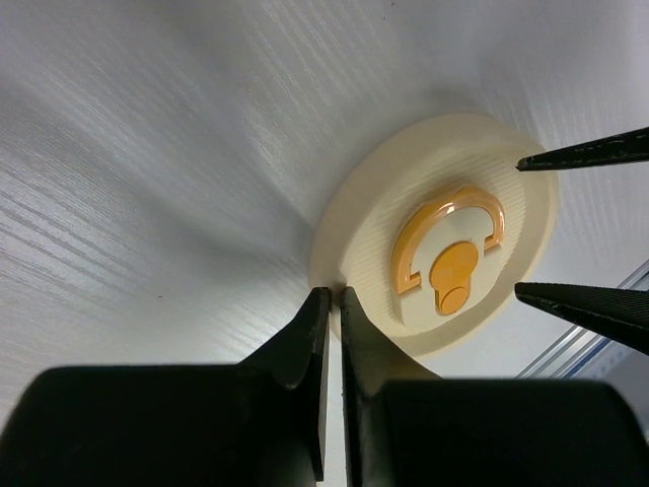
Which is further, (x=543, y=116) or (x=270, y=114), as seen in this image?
(x=543, y=116)

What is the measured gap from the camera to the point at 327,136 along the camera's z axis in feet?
0.42

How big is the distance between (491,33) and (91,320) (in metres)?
0.16

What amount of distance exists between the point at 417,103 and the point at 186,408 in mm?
129

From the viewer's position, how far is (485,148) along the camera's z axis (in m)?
0.14

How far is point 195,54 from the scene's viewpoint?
0.10m

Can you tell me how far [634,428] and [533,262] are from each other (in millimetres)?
172

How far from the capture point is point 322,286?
0.15 meters

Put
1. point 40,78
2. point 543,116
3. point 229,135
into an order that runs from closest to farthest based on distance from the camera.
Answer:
point 40,78, point 229,135, point 543,116

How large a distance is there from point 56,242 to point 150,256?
2.5 cm

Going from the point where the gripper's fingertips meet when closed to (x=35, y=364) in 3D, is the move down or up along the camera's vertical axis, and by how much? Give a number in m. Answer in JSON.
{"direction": "down", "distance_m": 0.020}

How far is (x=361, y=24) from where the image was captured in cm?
11.4

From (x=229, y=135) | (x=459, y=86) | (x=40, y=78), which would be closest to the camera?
(x=40, y=78)

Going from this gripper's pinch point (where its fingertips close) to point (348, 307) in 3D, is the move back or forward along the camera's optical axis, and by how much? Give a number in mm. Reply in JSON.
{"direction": "back", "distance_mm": 33}

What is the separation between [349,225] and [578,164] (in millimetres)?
70

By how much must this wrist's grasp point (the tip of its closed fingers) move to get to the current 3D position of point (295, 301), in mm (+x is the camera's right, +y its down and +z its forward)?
(-15, 4, 13)

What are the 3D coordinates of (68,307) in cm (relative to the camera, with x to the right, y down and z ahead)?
(-8.1, 2.0, 12.2)

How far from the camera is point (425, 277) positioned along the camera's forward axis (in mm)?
162

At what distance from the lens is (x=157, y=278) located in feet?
0.42

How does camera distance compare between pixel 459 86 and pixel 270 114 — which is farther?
pixel 459 86

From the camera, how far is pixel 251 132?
0.385 feet

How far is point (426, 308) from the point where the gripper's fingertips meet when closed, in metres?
0.05

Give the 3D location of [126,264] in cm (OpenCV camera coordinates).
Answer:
(-6.3, 0.6, 12.2)

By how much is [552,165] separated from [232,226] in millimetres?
100

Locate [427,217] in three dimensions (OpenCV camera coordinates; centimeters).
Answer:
(3.5, -1.0, 14.4)

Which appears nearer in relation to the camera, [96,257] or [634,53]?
[96,257]

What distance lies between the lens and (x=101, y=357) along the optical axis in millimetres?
136
